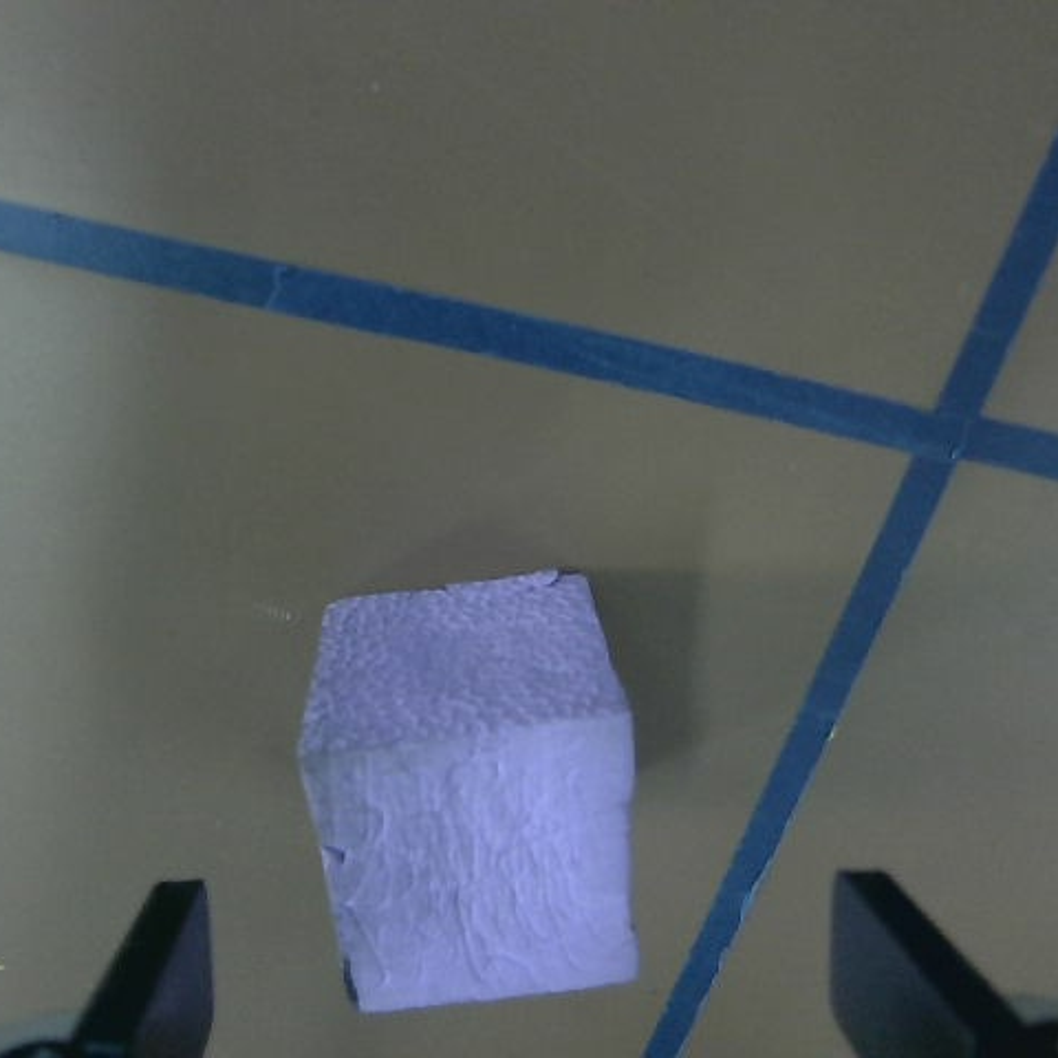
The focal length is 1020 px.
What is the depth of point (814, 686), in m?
0.23
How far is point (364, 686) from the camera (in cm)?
19.0
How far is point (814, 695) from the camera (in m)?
0.23
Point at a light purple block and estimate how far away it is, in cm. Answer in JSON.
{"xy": [468, 726], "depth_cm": 17.3}
